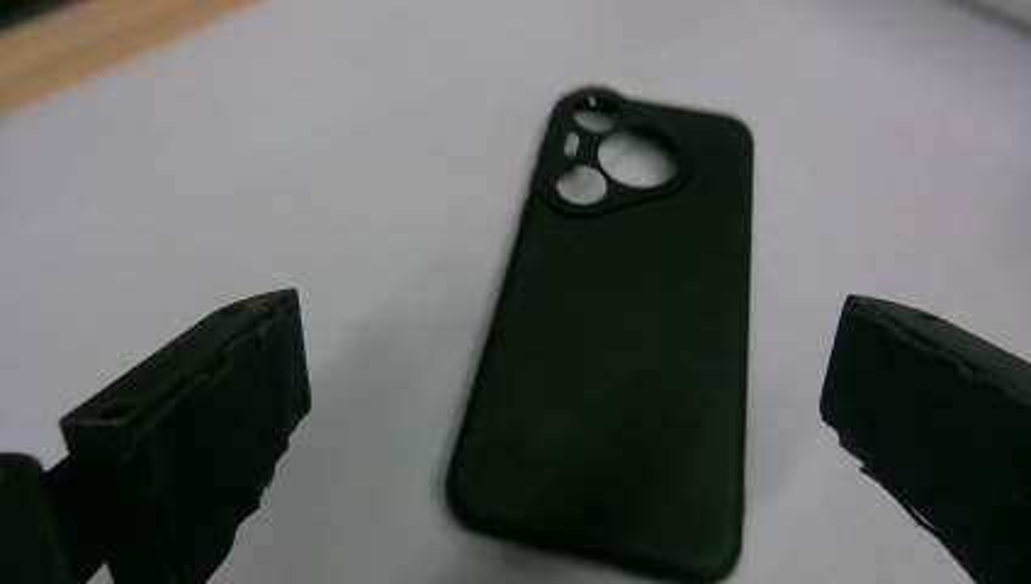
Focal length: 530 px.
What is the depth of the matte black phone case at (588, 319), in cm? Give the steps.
True size ≈ 7.5 cm
Opposite edges: (498, 296), (745, 360)
Size in pixels = √((745 − 498)² + (360 − 296)²) = 255 px
Distance = focal length × true size / size in pixels = 530 × 7.5 / 255 = 15.6 cm
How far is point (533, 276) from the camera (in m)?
0.166
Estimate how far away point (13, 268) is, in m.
0.178
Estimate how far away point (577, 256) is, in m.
0.169
